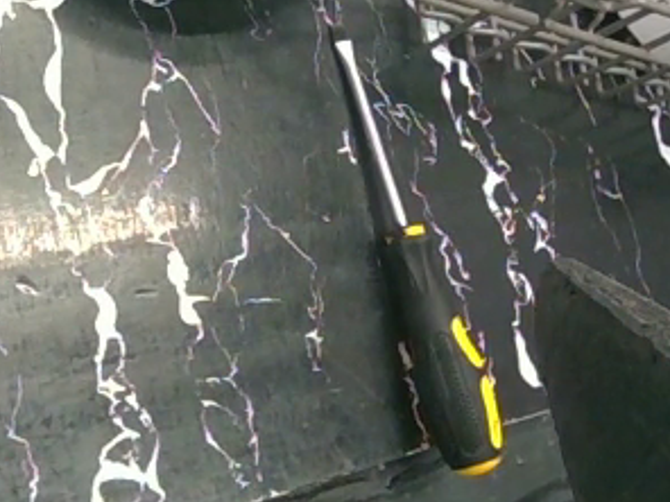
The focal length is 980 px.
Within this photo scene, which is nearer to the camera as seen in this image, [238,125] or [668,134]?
[238,125]

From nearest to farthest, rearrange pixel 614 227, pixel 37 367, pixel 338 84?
1. pixel 37 367
2. pixel 338 84
3. pixel 614 227

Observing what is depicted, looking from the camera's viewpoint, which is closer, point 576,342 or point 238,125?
point 576,342

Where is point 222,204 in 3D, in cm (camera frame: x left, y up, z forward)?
(4.5, 1.9, 38.8)

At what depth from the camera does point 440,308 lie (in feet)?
1.340

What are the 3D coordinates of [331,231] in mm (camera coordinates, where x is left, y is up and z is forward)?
(2, 9, 414)

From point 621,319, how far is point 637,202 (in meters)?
0.422

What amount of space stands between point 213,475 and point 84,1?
0.617ft

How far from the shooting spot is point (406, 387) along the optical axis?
0.419 meters

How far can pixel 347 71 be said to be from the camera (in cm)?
43.3

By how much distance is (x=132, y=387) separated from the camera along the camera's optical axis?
0.354 meters

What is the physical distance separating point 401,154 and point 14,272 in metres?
0.185

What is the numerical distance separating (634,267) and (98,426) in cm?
29.3

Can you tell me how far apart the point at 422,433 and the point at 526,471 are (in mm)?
62

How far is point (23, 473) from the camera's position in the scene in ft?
1.072

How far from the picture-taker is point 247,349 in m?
0.382

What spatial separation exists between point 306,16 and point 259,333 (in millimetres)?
145

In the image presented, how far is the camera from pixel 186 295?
1.220 ft

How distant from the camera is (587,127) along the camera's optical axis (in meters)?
0.516

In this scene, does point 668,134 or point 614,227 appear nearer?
point 614,227

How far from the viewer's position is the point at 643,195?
1.731 ft

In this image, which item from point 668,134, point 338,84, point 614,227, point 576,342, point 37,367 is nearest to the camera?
point 576,342

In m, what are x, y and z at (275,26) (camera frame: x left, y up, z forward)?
(0.026, 0.098, 0.420)
